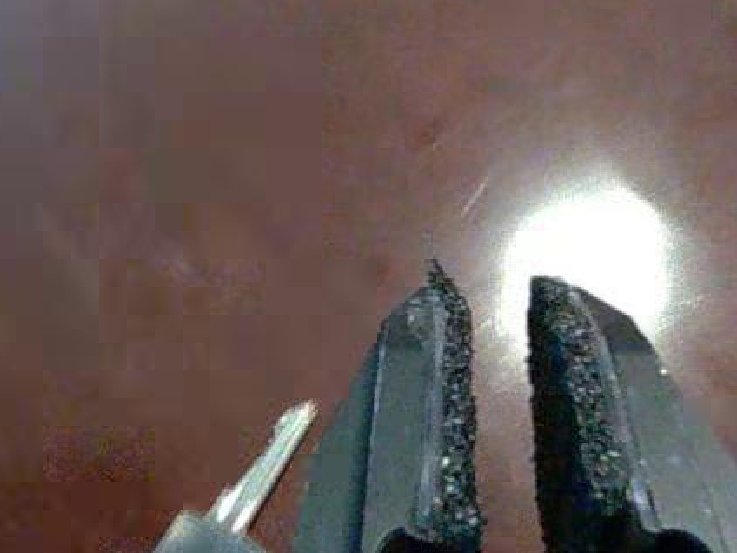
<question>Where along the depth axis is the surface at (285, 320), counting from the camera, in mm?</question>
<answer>around 173 millimetres</answer>
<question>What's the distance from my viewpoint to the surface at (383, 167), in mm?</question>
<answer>around 194 millimetres</answer>
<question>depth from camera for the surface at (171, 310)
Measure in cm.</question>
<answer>around 17.6 centimetres</answer>
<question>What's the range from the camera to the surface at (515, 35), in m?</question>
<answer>around 0.217 metres</answer>
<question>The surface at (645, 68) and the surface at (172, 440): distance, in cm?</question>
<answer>around 17.0 centimetres</answer>
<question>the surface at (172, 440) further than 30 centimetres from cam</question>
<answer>no</answer>
